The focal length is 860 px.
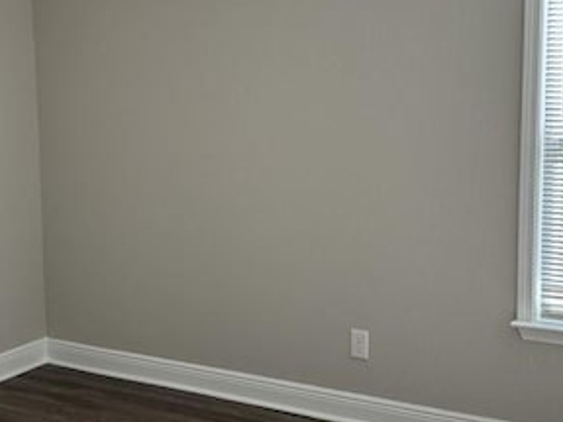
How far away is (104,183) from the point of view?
14.7 ft

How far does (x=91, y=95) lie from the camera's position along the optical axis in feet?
14.6

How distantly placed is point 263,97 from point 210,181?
51 centimetres

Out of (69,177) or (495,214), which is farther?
(69,177)

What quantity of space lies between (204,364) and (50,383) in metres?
0.86

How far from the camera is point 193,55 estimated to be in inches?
162

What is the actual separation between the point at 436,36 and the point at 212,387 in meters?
2.00

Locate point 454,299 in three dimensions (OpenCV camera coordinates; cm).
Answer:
(71, 37, 366)

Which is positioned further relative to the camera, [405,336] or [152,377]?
[152,377]

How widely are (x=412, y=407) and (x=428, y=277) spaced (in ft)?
1.89

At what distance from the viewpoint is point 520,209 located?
11.4ft

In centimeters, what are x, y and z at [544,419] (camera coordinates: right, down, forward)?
(104, 83, 354)

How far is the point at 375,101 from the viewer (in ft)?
12.2

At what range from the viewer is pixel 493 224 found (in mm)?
3547

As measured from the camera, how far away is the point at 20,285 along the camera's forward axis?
4.61m

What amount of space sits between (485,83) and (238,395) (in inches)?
74.1

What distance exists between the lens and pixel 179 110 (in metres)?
4.21

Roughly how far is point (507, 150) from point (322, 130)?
80 centimetres

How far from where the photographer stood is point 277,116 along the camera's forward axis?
394 cm

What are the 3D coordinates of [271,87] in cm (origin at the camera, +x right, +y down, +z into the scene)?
(-5, -57, 394)
